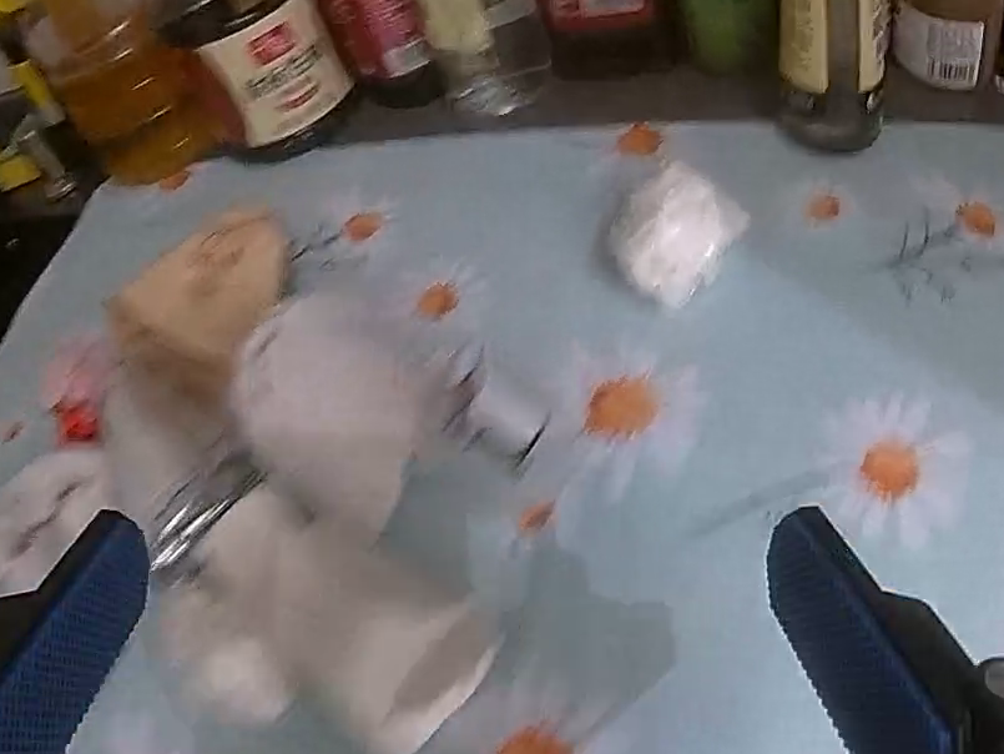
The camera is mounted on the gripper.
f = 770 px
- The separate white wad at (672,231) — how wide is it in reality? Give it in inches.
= 1.8
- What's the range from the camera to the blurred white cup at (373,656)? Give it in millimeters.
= 191
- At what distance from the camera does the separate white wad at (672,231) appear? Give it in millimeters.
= 290
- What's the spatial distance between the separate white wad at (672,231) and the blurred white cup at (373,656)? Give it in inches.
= 7.5
